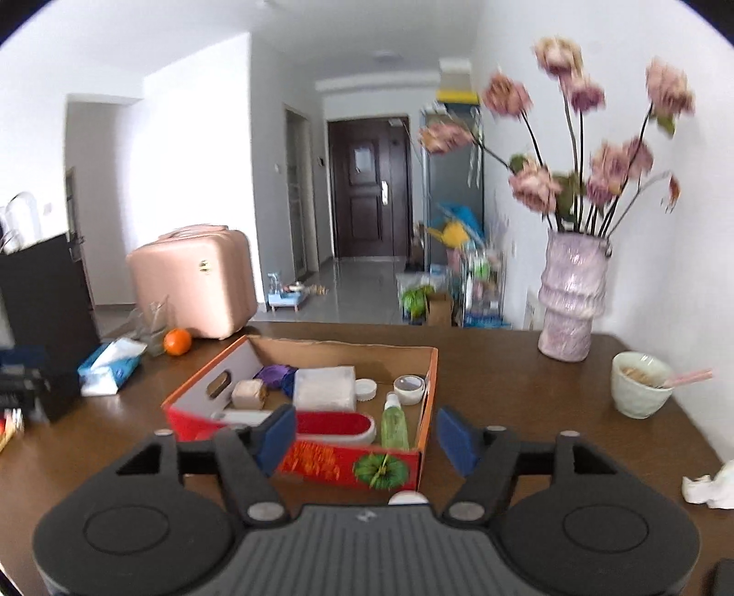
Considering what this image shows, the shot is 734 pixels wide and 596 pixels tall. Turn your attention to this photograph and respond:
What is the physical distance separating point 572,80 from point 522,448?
471mm

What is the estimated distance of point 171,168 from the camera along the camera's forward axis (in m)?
2.664

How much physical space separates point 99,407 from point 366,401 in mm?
503

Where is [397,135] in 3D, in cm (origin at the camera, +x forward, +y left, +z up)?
(425.3, -41.9, 275.6)

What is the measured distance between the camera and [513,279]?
185.5 centimetres

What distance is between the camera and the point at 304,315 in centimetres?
309.2

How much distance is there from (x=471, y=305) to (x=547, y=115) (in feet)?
4.353

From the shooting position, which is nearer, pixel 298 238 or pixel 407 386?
pixel 407 386

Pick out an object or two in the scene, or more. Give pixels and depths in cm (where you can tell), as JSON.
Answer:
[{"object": "red oval case", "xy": [335, 423], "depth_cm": 42.3}, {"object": "spoon", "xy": [690, 378]}, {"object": "tape roll", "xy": [408, 388], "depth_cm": 50.5}, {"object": "green spray bottle", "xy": [393, 423], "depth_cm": 41.4}]

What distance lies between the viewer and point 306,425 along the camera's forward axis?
424mm

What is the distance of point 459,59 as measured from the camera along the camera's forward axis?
274.7cm

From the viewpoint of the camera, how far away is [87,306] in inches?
22.52

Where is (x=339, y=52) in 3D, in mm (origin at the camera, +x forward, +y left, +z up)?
(2816, 320, 3064)

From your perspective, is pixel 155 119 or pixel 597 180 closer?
pixel 597 180

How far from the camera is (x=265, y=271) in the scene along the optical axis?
3113 millimetres

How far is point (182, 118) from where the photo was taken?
96.22 inches

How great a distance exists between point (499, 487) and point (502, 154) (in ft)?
7.996

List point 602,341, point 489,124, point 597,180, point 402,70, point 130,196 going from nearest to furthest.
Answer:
point 597,180, point 602,341, point 489,124, point 130,196, point 402,70
